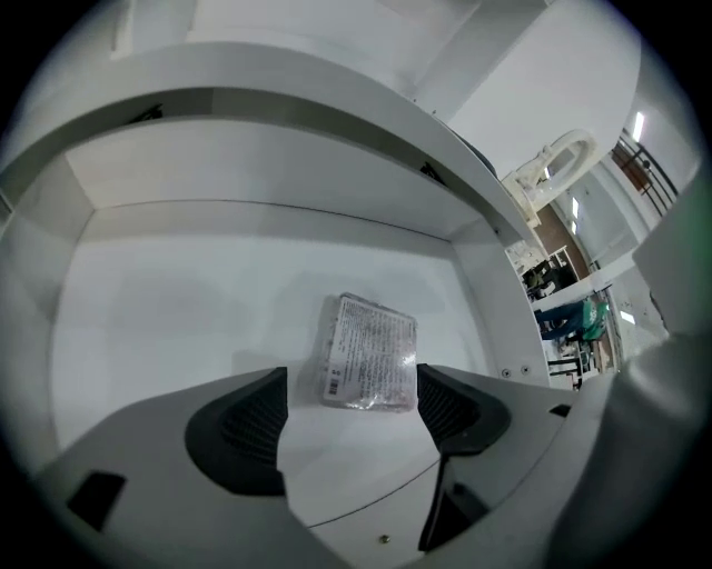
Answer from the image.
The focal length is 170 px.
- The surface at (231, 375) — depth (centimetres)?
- I'd estimate 8.9 cm.
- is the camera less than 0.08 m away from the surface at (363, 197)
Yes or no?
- No
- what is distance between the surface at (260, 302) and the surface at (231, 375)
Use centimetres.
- Best guess: 5.5 cm.
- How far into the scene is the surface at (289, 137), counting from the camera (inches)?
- Estimated at 3.7 in.
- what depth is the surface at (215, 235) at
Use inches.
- Around 4.7 in.
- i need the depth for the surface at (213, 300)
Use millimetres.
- Estimated at 102 mm.
